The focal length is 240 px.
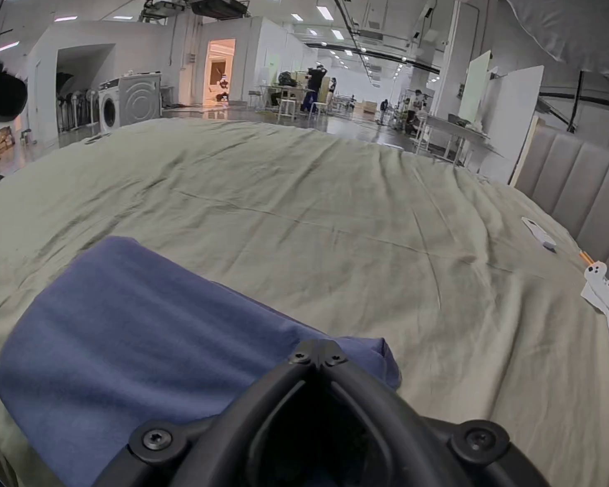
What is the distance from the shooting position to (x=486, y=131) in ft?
8.316

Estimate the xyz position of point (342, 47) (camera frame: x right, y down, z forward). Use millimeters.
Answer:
(1028, -5895, 5390)

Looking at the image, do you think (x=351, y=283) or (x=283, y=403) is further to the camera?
(x=351, y=283)

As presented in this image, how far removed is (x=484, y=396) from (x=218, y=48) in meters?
8.556

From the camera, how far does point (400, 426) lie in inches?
1.84

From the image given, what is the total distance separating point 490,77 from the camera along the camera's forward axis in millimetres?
2418

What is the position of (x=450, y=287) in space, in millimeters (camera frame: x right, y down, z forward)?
(155, 48, 217)

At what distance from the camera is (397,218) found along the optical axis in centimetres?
33.0

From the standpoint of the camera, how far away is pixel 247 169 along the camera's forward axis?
1.359 feet

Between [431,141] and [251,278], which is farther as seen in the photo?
[431,141]

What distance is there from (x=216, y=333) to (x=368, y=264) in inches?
6.33

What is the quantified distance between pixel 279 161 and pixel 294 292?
1.152 feet

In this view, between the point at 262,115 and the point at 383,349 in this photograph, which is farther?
the point at 262,115

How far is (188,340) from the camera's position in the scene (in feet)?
0.416

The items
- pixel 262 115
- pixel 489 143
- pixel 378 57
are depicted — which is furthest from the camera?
pixel 378 57

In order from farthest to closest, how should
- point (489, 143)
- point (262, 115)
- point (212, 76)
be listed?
point (212, 76) > point (262, 115) > point (489, 143)

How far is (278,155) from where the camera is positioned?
0.508m

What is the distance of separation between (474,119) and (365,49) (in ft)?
16.087

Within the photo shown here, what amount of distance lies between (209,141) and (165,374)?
0.618m

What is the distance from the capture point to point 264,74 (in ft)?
19.137

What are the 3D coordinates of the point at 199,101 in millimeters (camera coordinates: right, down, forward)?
(-3320, -4380, 6012)

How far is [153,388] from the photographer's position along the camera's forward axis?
10.2 cm

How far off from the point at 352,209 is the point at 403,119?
691.8 cm
